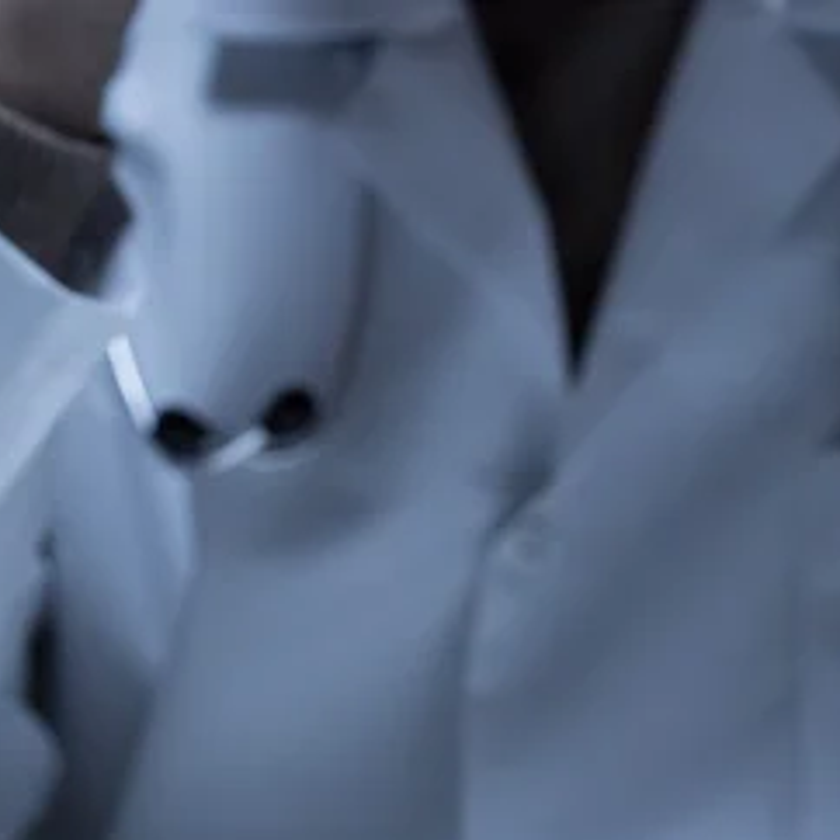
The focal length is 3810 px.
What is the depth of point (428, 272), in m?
1.002
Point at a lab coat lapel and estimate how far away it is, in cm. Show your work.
Pixel: (459, 178)
Opposite edges: (387, 43), (564, 376)
Size in pixels = sqrt((564 - 387)^2 + (376 - 43)^2) = 377 px
True size: about 9.9 cm
Depth = focal length * true size / size in pixels = 3810 * 9.9 / 377 = 100.1 cm
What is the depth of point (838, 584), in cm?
99.1
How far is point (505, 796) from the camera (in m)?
0.994
